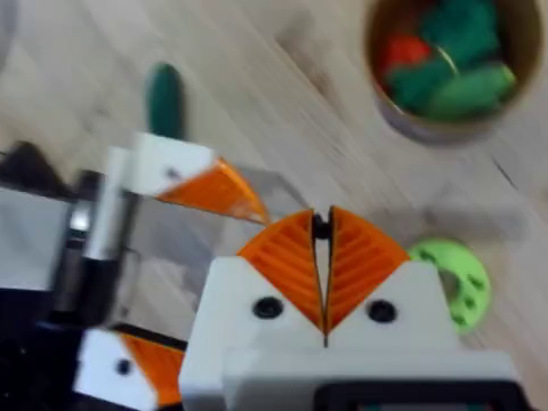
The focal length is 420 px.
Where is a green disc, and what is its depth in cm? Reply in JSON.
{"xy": [442, 251], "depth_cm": 40.5}
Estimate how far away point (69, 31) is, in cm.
47.4
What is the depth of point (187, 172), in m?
0.273
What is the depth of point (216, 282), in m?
0.150
